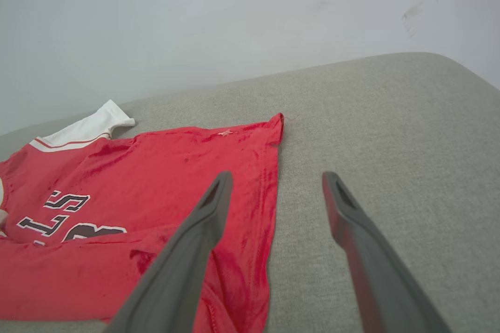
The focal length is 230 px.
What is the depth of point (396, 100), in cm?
29.9
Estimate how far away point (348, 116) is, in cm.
28.7
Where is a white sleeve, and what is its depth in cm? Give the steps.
Location: (95, 127)
Endpoints: (46, 151), (123, 112)
Apparent span = sqrt((123 - 46)^2 + (151 - 112)^2) = 86 px
Actual span: about 12.9 cm
Depth = focal length * actual span / apparent span = 230 * 12.9 / 86 = 34.5 cm
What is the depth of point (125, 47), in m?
0.54
